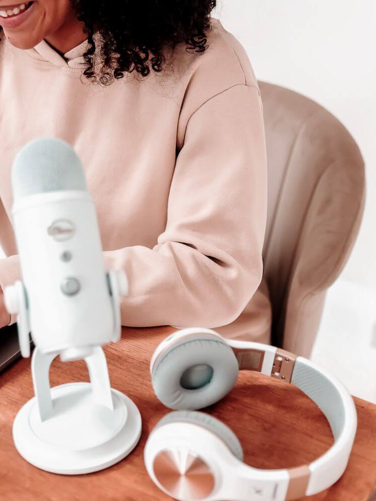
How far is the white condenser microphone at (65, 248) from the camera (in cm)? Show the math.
Edge pixels: (61, 139), (49, 353)
Real span parallel to the image plane: about 17.1 cm
Apparent span = sqrt((61 - 49)^2 + (353 - 139)^2) = 214 px
Focal length: about 740 px
Depth = focal length * real span / apparent span = 740 * 17.1 / 214 = 59.1 cm
